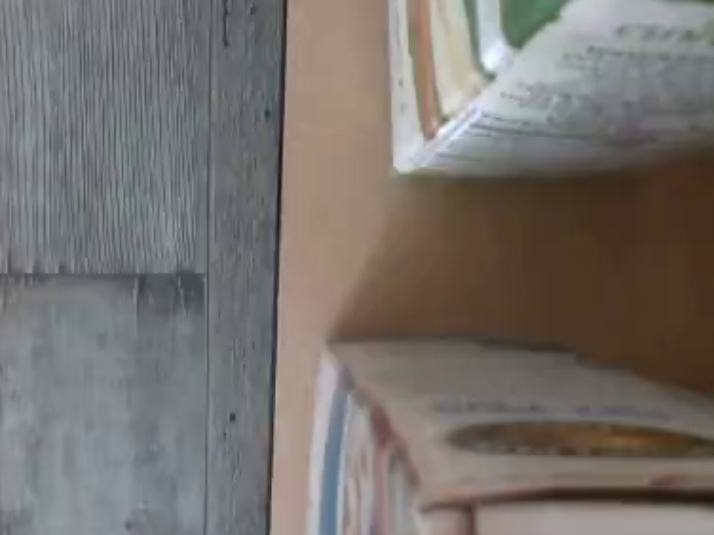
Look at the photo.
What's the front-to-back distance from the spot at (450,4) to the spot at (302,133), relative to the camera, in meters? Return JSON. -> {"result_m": 0.132}
